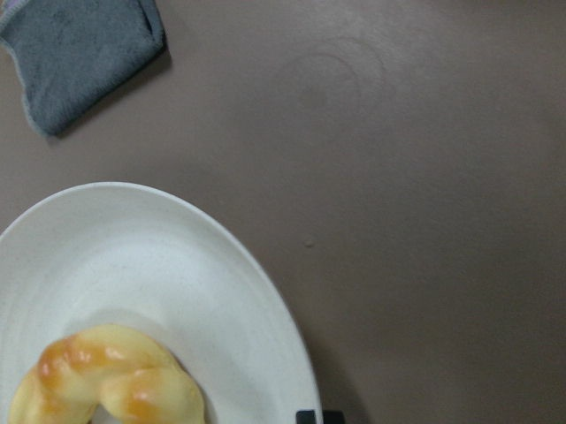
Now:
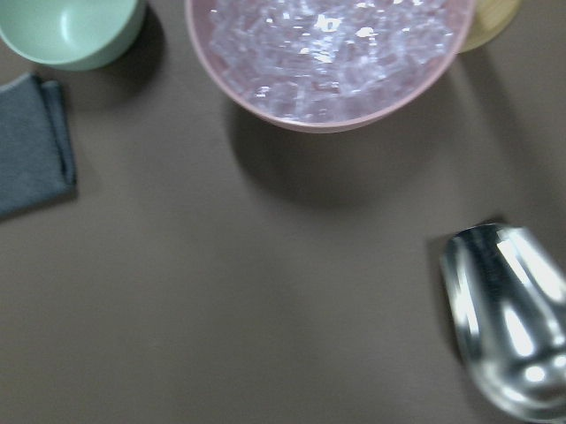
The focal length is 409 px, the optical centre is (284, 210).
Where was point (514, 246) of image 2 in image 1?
out of view
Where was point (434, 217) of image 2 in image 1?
out of view
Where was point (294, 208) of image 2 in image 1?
out of view
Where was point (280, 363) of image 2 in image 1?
out of view
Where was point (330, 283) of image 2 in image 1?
out of view
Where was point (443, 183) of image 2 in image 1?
out of view
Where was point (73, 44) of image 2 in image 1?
out of view
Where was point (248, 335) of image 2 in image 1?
out of view
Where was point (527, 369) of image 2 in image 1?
out of view
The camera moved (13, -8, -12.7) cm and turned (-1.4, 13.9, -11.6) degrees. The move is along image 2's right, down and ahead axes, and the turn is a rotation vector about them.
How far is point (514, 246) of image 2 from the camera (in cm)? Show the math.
Match in image 1: out of view, so can't triangulate
Estimated depth ≈ 32.8 cm
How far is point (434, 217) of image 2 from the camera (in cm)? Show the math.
Match in image 1: out of view, so can't triangulate
Estimated depth ≈ 35.0 cm
